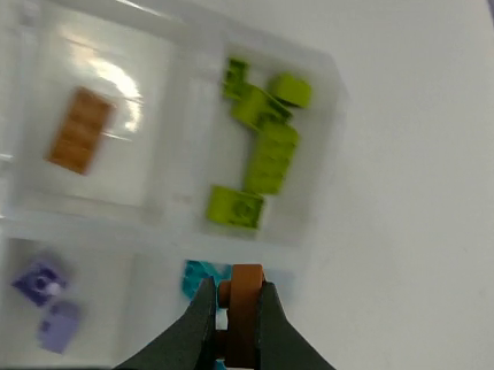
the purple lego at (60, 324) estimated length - 4.3 centimetres
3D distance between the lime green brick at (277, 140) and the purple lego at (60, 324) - 24.5 centimetres
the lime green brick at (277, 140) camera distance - 40.6 centimetres
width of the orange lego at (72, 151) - 2.9 centimetres
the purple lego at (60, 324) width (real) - 3.0 centimetres
